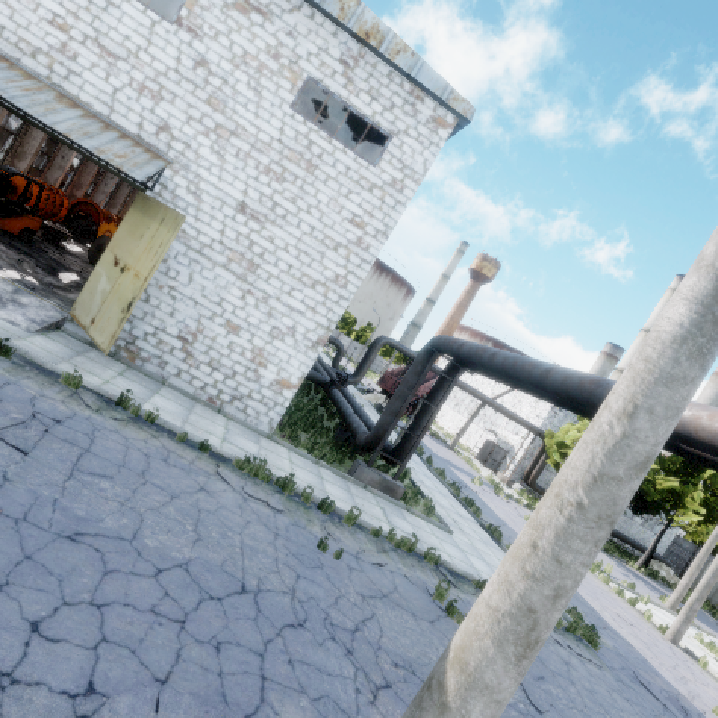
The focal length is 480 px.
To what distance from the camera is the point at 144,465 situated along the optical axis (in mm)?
8464

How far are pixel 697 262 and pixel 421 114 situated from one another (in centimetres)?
1295

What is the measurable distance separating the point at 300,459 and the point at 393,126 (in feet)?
33.0

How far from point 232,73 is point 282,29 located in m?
1.83

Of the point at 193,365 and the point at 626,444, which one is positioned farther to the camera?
the point at 193,365

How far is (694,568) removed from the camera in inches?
1034

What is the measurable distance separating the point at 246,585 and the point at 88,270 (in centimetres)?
1888

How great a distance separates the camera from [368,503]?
13.9m

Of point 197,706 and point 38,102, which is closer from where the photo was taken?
point 197,706

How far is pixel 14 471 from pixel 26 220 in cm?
1612

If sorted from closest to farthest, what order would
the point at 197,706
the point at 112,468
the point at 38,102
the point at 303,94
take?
the point at 197,706 < the point at 112,468 < the point at 38,102 < the point at 303,94

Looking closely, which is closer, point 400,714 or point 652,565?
point 400,714

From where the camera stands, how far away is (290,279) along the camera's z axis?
14.1 m

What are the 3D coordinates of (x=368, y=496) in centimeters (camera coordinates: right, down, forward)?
(28, 410, 1459)

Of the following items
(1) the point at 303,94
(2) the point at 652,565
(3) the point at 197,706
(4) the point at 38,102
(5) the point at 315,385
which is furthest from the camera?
(2) the point at 652,565

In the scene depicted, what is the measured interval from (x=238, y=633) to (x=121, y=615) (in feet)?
4.72

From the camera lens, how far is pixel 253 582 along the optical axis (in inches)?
278

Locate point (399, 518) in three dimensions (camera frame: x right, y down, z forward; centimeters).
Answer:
(114, 460, 1406)

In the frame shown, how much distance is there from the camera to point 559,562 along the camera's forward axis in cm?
285

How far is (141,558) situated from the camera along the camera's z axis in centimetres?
616

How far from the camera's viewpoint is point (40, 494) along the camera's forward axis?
20.3ft

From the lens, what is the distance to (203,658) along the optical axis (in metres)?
5.23

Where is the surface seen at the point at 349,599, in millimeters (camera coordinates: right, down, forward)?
(-176, 4039, 8199)
